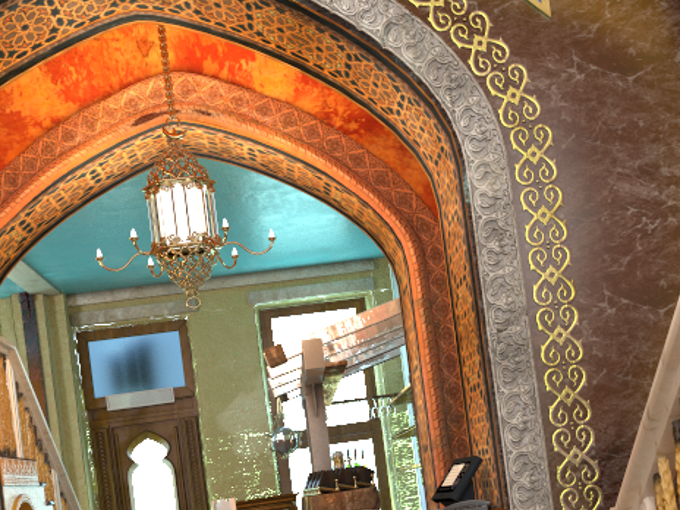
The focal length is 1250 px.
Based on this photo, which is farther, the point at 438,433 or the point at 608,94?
the point at 438,433

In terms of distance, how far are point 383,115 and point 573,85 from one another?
1.40m

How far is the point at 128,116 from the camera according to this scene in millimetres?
10269

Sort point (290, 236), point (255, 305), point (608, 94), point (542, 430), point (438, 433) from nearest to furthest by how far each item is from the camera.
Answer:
point (542, 430) < point (608, 94) < point (438, 433) < point (290, 236) < point (255, 305)

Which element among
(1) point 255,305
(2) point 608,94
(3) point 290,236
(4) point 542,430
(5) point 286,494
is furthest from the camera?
(1) point 255,305

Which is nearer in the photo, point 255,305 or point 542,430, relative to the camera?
point 542,430

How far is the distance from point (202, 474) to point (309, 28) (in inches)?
439

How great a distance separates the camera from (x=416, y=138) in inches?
313

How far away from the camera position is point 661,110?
720 cm

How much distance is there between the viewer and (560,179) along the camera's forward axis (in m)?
7.11

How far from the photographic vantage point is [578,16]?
728 centimetres

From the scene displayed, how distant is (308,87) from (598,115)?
370 centimetres

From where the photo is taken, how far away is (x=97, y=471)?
17595mm

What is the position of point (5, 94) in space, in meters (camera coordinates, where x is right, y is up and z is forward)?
(-2.56, 1.19, 10.22)

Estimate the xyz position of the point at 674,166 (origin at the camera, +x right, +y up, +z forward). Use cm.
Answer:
(191, 51, 715)

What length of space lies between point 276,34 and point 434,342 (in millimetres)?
3199

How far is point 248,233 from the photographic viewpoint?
15.4 metres

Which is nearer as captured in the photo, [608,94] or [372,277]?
[608,94]

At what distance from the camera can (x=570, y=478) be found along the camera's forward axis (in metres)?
6.79

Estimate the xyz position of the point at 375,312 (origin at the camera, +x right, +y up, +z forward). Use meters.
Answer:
(0.33, -0.53, 11.40)

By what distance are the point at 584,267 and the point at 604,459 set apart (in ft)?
3.59

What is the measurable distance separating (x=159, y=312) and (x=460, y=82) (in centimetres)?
1135

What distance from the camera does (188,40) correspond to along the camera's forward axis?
10188 mm
